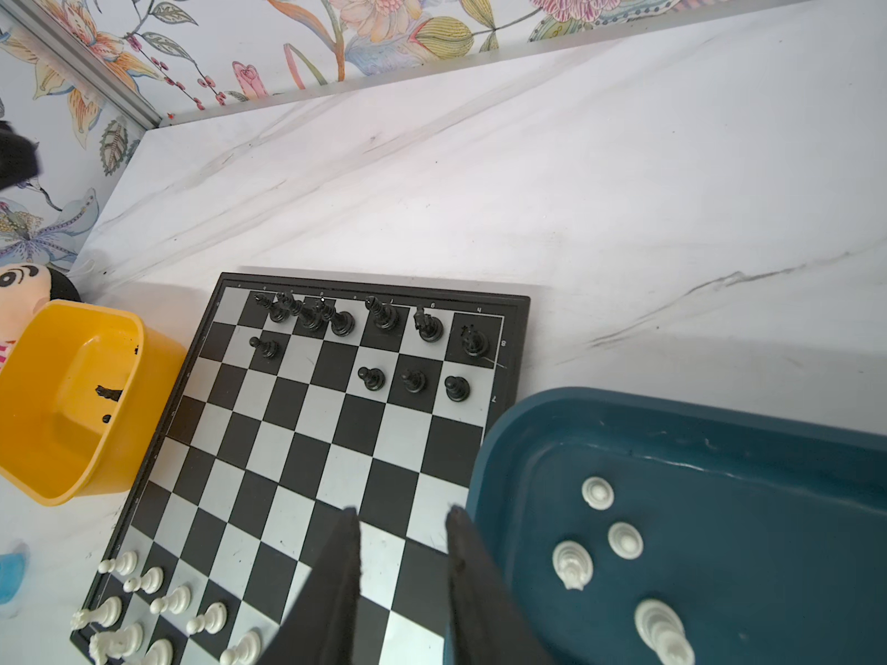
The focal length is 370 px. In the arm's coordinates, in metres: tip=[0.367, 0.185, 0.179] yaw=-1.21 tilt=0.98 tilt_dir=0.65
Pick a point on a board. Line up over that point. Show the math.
Board: pixel (277, 444)
Where the gripper would land: (489, 517)
Offset right in the picture ≈ -0.162 m
Offset up in the picture ≈ 0.048 m
Picture right, in the arm's axes = (cos(yaw), sin(yaw)) = (cos(-1.21), sin(-1.21)) = (0.353, -0.936)
Picture up, in the arm's axes = (-sin(yaw), cos(yaw)) = (0.936, 0.353)
Move = offset right × picture right + offset up × picture up = -0.162 × (0.353, -0.936) + 0.048 × (0.936, 0.353) = (-0.012, 0.169) m
Goal = tip + move = (0.367, 0.185) + (-0.012, 0.169) = (0.355, 0.354) m
Distance to move = √((-0.012)² + 0.169²) = 0.169 m
Lined up already (within 0.02 m)? 0.169 ≥ 0.02, so no
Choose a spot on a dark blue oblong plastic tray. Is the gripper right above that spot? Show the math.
Dark blue oblong plastic tray: pixel (787, 518)
Where the gripper would land: (489, 517)
Offset right in the picture ≈ 0.138 m
Offset up in the picture ≈ -0.002 m
Picture right, in the arm's axes = (cos(yaw), sin(yaw)) = (cos(-1.21), sin(-1.21)) = (0.353, -0.936)
Picture up, in the arm's axes = (-sin(yaw), cos(yaw)) = (0.936, 0.353)
Move = offset right × picture right + offset up × picture up = 0.138 × (0.353, -0.936) + (-0.002) × (0.936, 0.353) = (0.047, -0.130) m
Goal = tip + move = (0.367, 0.185) + (0.047, -0.130) = (0.414, 0.055) m
Distance to move = √(0.047² + (-0.130)²) = 0.138 m
Lined up (within 0.02 m)? 0.138 ≥ 0.02, so no
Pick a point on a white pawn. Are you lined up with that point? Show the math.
White pawn: pixel (207, 622)
Where the gripper would land: (489, 517)
Offset right in the picture ≈ -0.199 m
Offset up in the picture ≈ -0.059 m
Picture right, in the arm's axes = (cos(yaw), sin(yaw)) = (cos(-1.21), sin(-1.21)) = (0.353, -0.936)
Picture up, in the arm's axes = (-sin(yaw), cos(yaw)) = (0.936, 0.353)
Move = offset right × picture right + offset up × picture up = -0.199 × (0.353, -0.936) + (-0.059) × (0.936, 0.353) = (-0.125, 0.165) m
Goal = tip + move = (0.367, 0.185) + (-0.125, 0.165) = (0.242, 0.350) m
Distance to move = √((-0.125)² + 0.165²) = 0.207 m
Lined up (within 0.02 m)? 0.207 ≥ 0.02, so no
